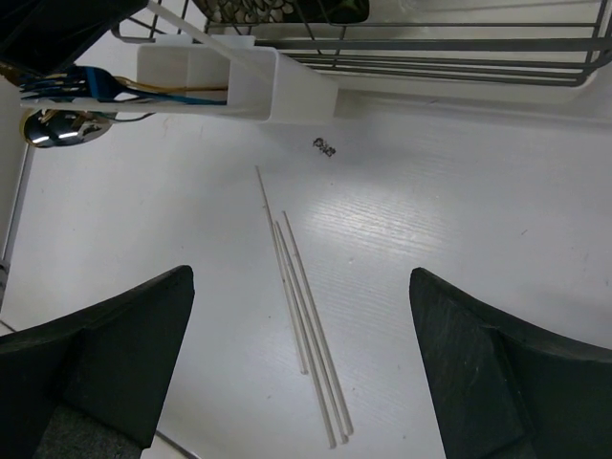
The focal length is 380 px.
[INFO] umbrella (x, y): Umbrella not visible
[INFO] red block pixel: No red block in this image
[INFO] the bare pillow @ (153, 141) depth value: Not in view
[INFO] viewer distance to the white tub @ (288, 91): 27.3 centimeters
